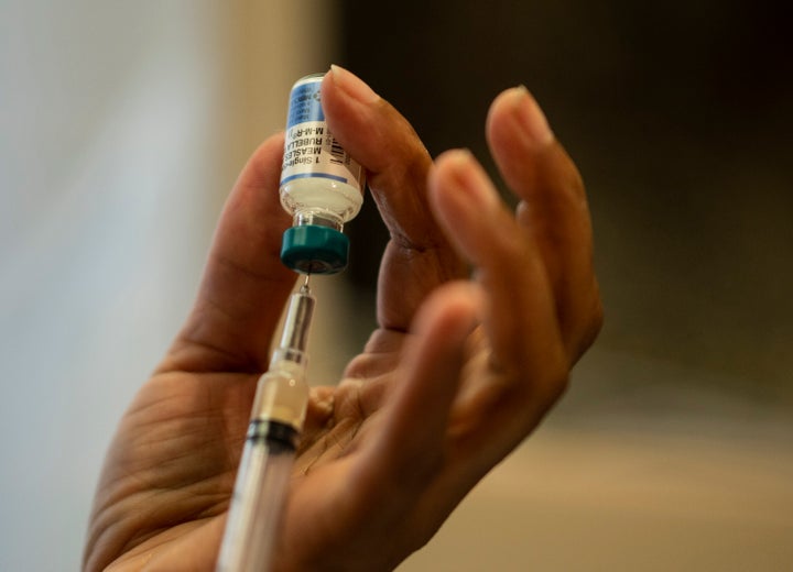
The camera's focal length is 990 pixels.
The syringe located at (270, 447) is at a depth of 7 in.
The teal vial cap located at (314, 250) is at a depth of 8 in.
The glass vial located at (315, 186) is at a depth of 8 in.
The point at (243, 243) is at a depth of 9 in.
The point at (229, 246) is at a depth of 10 in.
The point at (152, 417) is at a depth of 9 in.
